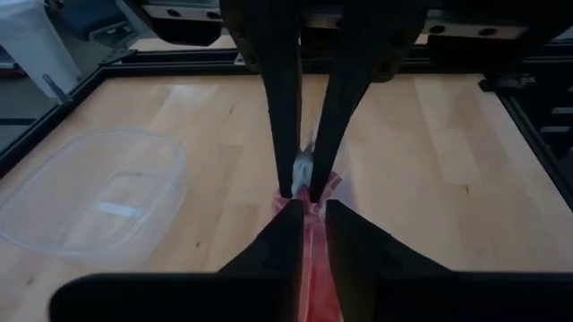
Tell me if point (189,234) is farther away than point (35,15). True or false? -> False.
Depth comparison between point (472,143) and point (245,72): which is farther? Use a full sentence. -> Of point (472,143) and point (245,72), the one with the larger depth is point (245,72).
Is point (37,157) out past 27 centimetres from the camera? True or false? -> True.
depth of point (56,165)
(Unit: centimeters) A rough figure will do. Use a full sentence. -> The camera depth at point (56,165) is 42 centimetres.
In the actual world, point (201,116) is how far from point (56,165)? (Unit: centimeters) A rough figure will do. Use a full sentence. -> In the real scene, point (201,116) and point (56,165) are separated by 22 centimetres, point to point.
what depth is point (201,116) at
(Unit: centimeters) A rough figure will do. Use a full sentence. -> The z-distance from the camera to point (201,116) is 47 centimetres.
